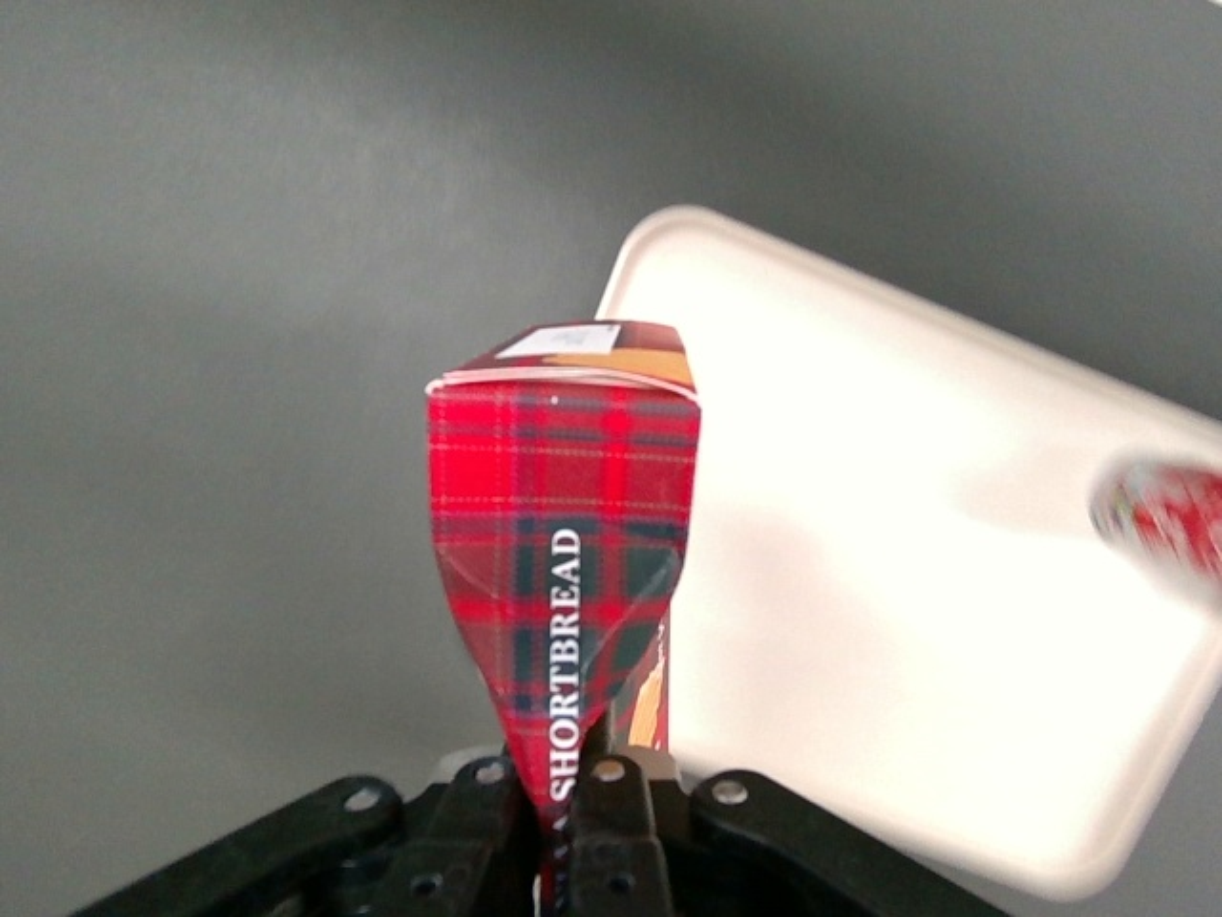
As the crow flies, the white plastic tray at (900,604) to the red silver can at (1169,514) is 0.128m.
